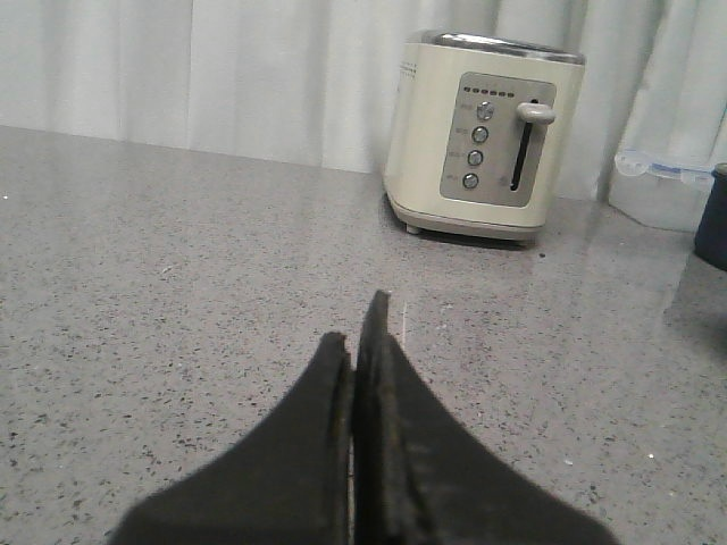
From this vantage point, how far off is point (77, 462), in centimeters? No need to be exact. 22
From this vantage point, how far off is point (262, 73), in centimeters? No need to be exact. 73
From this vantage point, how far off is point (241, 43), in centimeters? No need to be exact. 71
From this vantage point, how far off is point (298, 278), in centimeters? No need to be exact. 41
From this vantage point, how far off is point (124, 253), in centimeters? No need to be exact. 41
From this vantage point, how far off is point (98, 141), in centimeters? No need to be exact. 74
